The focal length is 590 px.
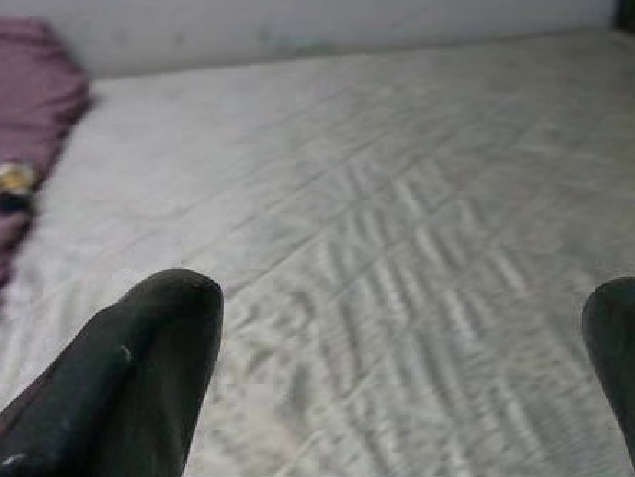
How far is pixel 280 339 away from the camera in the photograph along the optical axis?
583 mm

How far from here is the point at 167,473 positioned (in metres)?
0.08

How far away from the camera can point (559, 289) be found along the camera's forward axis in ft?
1.99

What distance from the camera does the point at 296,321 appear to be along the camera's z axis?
60.4cm

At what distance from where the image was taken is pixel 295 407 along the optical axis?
0.51 m

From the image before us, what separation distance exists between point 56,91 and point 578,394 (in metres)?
0.99

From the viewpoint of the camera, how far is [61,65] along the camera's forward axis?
1.18 metres

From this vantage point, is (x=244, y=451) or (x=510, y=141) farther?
(x=510, y=141)

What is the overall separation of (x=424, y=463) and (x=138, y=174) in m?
0.64

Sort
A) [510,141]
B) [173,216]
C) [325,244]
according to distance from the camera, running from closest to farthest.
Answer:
[325,244] → [173,216] → [510,141]

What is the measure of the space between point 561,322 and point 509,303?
0.181ft

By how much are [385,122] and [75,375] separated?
3.184 ft

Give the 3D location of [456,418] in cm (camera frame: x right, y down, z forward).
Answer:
(11.7, 15.2, 47.9)

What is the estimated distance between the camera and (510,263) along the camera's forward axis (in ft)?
2.14

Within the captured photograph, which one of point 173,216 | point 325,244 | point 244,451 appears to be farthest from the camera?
point 173,216

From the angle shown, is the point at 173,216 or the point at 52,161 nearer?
the point at 173,216

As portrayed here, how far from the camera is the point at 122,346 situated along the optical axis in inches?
2.84

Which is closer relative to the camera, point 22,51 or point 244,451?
point 244,451

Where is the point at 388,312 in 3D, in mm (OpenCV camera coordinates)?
(74, 77, 601)

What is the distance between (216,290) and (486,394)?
44.6cm

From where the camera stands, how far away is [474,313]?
1.924 feet

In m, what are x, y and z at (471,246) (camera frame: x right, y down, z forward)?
(0.184, 0.010, 0.688)

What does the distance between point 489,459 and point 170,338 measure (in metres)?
0.43
